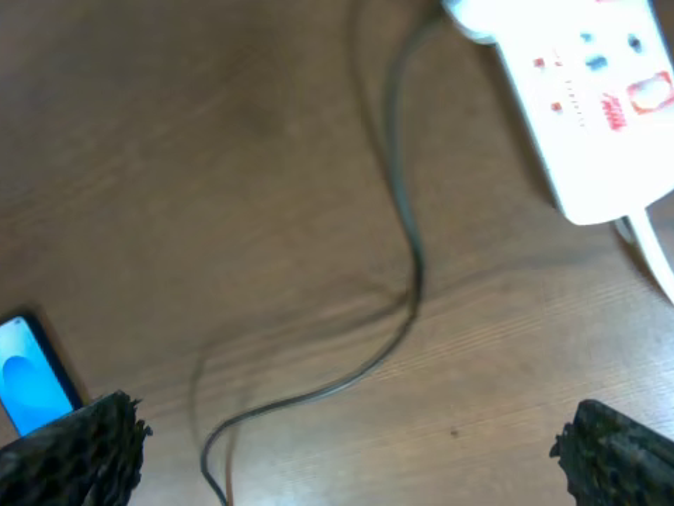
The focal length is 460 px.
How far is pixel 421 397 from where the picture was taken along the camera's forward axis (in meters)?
0.29

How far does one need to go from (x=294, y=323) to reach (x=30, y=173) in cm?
23.0

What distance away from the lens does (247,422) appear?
33.4cm

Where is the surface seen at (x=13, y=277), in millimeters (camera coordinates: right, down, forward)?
(-258, 20, 373)

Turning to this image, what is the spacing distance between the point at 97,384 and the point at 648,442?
0.39 metres

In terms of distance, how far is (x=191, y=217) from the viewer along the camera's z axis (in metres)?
0.31

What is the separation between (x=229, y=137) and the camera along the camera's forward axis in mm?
294

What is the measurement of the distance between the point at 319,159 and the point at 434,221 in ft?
0.26

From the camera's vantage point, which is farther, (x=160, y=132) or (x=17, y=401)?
(x=17, y=401)

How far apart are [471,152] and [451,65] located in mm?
49

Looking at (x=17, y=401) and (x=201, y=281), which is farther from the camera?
(x=17, y=401)

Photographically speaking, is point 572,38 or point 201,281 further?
point 201,281

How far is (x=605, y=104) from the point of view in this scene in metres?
0.20

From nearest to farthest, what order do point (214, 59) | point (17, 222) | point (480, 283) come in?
point (480, 283) → point (214, 59) → point (17, 222)

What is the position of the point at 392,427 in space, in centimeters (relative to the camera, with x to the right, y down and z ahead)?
(3.7, 11.6, 30.1)

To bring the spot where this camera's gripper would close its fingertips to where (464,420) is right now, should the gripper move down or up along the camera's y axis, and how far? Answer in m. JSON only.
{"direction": "down", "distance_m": 0.072}

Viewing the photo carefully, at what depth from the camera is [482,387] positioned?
27.8 centimetres

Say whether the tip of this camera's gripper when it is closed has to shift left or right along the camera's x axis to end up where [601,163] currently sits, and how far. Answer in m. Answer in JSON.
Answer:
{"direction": "right", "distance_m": 0.122}

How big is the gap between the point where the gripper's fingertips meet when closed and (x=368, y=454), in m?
0.24

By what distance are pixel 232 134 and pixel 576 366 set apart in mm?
252

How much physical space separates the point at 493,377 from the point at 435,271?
0.243 feet

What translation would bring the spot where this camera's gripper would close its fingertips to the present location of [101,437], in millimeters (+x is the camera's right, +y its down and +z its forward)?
(-46, -1, -11)

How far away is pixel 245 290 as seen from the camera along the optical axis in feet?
1.02

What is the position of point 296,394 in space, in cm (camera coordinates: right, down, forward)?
(-2.7, 9.8, 31.7)

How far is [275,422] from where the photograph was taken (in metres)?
0.33

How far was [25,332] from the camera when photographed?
14.47 inches

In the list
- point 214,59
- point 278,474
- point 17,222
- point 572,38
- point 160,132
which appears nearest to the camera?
point 572,38
